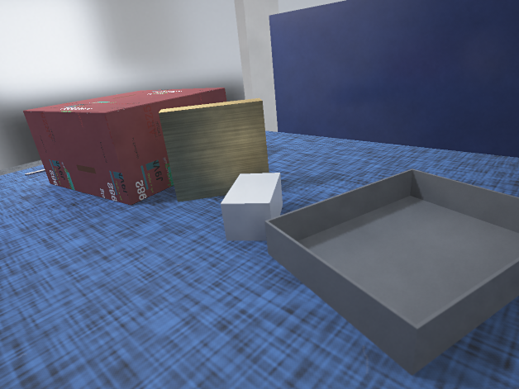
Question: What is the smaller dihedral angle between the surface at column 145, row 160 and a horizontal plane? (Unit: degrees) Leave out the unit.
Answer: 90

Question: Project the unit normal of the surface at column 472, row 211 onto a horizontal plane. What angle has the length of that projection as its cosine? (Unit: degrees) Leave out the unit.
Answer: 0

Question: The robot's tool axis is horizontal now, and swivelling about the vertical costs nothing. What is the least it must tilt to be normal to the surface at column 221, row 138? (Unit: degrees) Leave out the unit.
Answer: 0

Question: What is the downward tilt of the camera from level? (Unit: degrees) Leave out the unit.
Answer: 23

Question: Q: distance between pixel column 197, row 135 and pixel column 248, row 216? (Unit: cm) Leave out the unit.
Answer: 11.5

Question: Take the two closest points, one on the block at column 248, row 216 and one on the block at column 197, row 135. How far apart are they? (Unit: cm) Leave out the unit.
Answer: 3.3

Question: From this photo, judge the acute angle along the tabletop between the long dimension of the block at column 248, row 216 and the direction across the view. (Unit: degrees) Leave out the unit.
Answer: 80

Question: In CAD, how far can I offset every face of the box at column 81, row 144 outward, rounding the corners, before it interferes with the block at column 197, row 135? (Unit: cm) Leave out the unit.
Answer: 2.6

